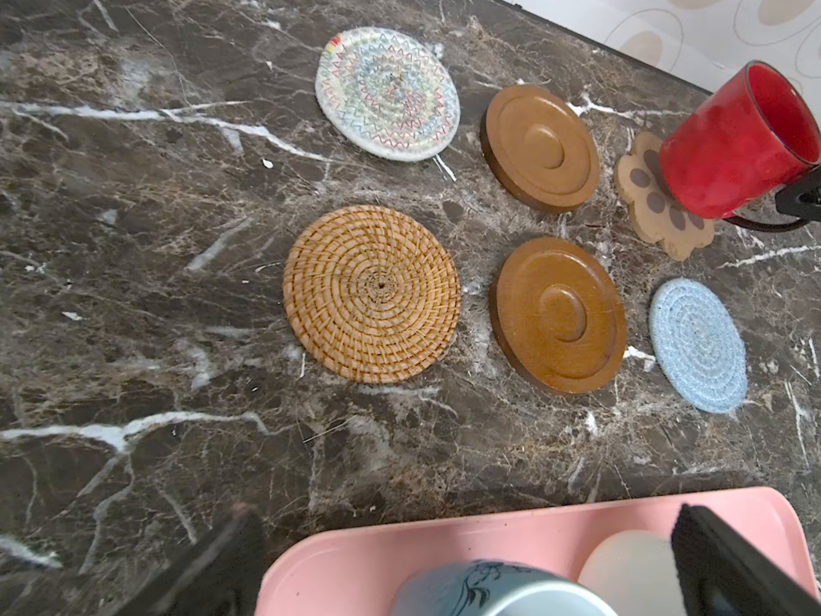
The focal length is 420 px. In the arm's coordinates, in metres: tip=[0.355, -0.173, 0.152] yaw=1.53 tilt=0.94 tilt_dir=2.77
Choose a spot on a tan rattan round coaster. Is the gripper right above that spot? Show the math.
Tan rattan round coaster: pixel (373, 295)
Spot straight below the gripper: (353, 511)
Error right in the picture ≈ 0.000 m
Error up in the picture ≈ 0.109 m
Picture right, in the arm's axes = (cos(yaw), sin(yaw)) = (cos(1.53), sin(1.53)) = (0.041, 0.999)
Picture up, in the arm's axes = (-sin(yaw), cos(yaw)) = (-0.999, 0.041)
Move = error right · picture right + error up · picture up = 0.000 · (0.041, 0.999) + 0.109 · (-0.999, 0.041) = (-0.109, 0.004) m
New position = tip + move = (0.355, -0.173) + (-0.109, 0.004) = (0.246, -0.169) m
Length of the move = √((-0.109)² + 0.004²) = 0.109 m
Lined up (within 0.02 m)? 0.109 ≥ 0.02, so no
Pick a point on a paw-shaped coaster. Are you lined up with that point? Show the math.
Paw-shaped coaster: pixel (665, 224)
Spot straight below the gripper: (353, 511)
Error right in the picture ≈ 0.256 m
Error up in the picture ≈ 0.215 m
Picture right, in the arm's axes = (cos(yaw), sin(yaw)) = (cos(1.53), sin(1.53)) = (0.041, 0.999)
Picture up, in the arm's axes = (-sin(yaw), cos(yaw)) = (-0.999, 0.041)
Move = error right · picture right + error up · picture up = 0.256 · (0.041, 0.999) + 0.215 · (-0.999, 0.041) = (-0.204, 0.265) m
New position = tip + move = (0.355, -0.173) + (-0.204, 0.265) = (0.151, 0.092) m
Length of the move = √((-0.204)² + 0.265²) = 0.334 m
Lined up (within 0.02 m)? 0.334 ≥ 0.02, so no
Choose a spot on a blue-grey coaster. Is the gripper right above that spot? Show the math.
Blue-grey coaster: pixel (694, 332)
Spot straight below the gripper: (353, 511)
Error right in the picture ≈ 0.266 m
Error up in the picture ≈ 0.119 m
Picture right, in the arm's axes = (cos(yaw), sin(yaw)) = (cos(1.53), sin(1.53)) = (0.041, 0.999)
Picture up, in the arm's axes = (-sin(yaw), cos(yaw)) = (-0.999, 0.041)
Move = error right · picture right + error up · picture up = 0.266 · (0.041, 0.999) + 0.119 · (-0.999, 0.041) = (-0.108, 0.271) m
New position = tip + move = (0.355, -0.173) + (-0.108, 0.271) = (0.247, 0.098) m
Length of the move = √((-0.108)² + 0.271²) = 0.292 m
Lined up (within 0.02 m)? 0.292 ≥ 0.02, so no
